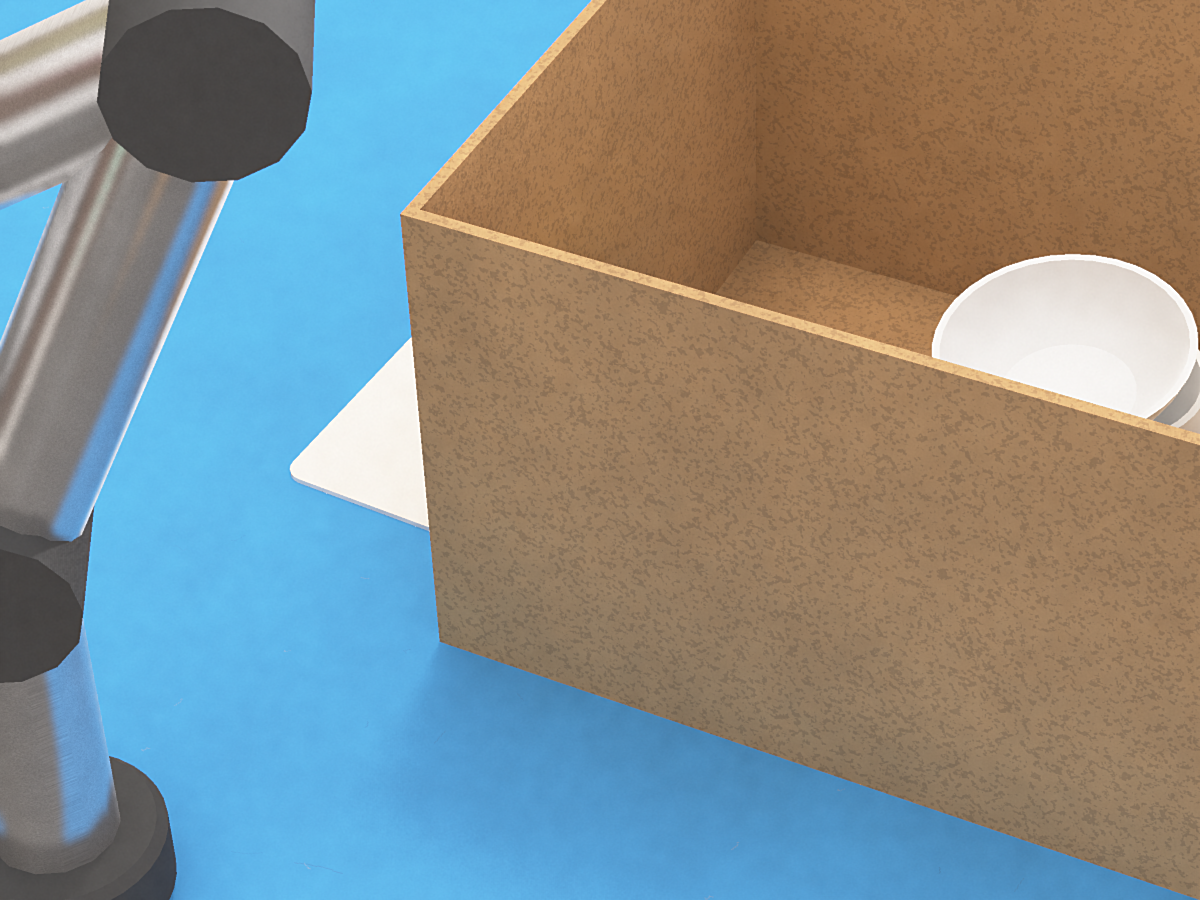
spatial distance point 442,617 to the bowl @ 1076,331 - 0.3 m.
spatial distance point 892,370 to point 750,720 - 0.2 m.
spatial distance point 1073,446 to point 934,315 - 0.4 m.
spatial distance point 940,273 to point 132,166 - 0.6 m.
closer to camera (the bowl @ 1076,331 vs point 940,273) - The bowl @ 1076,331.
